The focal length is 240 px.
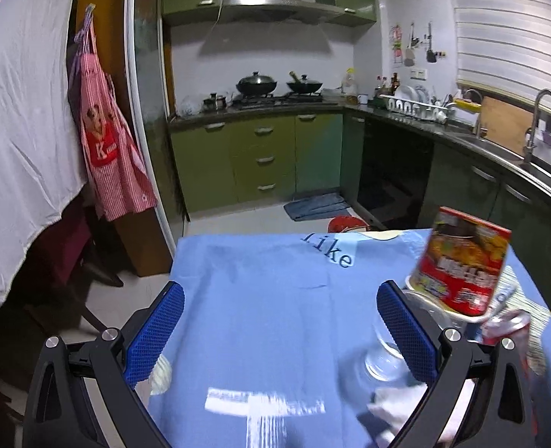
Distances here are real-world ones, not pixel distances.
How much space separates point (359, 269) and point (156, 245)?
1.158 metres

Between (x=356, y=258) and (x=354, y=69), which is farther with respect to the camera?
(x=354, y=69)

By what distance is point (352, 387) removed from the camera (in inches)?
7.60

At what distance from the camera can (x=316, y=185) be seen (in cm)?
191.6

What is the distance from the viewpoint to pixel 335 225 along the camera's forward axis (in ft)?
4.381

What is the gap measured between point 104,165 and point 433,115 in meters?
1.846

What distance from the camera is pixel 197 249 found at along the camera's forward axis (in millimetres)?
370

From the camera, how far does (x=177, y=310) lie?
10.4cm

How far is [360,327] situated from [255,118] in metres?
1.514

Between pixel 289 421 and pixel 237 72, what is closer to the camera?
pixel 289 421

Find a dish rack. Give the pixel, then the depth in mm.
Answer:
(414, 107), 1200 mm

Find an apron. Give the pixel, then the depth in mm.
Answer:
[106,151], 768 mm

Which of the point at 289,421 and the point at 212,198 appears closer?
the point at 289,421

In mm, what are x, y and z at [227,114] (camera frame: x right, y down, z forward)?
(-322, -722, 1428)

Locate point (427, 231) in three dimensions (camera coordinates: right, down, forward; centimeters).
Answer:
(27.5, 1.5, 36.4)

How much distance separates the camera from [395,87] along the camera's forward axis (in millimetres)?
1473

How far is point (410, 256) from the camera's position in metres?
0.334

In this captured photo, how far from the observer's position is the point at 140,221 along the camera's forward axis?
42.71 inches

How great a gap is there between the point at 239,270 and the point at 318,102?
1.699 metres

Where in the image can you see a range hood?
(275, 7)
